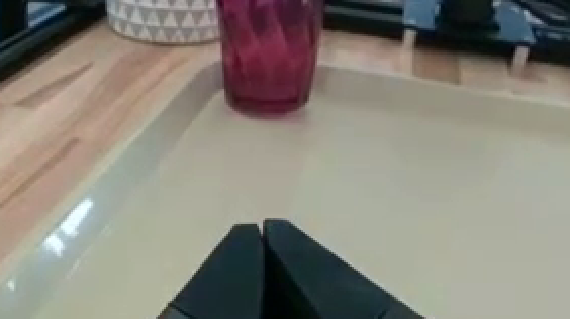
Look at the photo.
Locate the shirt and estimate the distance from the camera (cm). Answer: I'd need a view that shows the shirt, and this one doesn't.
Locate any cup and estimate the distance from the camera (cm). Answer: x=267, y=23, 45.0 cm
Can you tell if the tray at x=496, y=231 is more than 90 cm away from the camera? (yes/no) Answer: no
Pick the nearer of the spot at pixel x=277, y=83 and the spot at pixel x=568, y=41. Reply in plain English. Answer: The spot at pixel x=277, y=83, it seems.
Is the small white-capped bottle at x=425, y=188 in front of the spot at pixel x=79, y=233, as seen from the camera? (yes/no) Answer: No small white-capped bottle in view, so I can't say.
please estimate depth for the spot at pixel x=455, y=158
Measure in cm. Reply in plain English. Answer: Depth: 47.8 cm.
